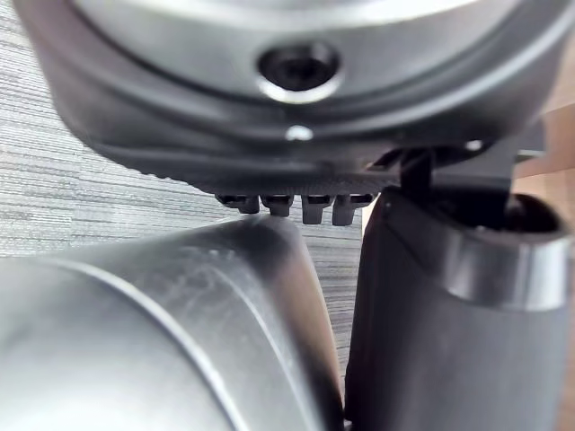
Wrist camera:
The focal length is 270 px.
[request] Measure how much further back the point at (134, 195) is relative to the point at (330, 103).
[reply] 398 mm
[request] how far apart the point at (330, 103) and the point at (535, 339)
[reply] 56 mm
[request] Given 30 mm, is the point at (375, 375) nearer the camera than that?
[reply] no
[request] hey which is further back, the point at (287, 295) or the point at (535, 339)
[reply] the point at (287, 295)
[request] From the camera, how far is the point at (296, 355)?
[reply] 71 mm
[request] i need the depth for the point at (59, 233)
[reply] 396 mm
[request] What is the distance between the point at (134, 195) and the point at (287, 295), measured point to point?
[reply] 460 mm
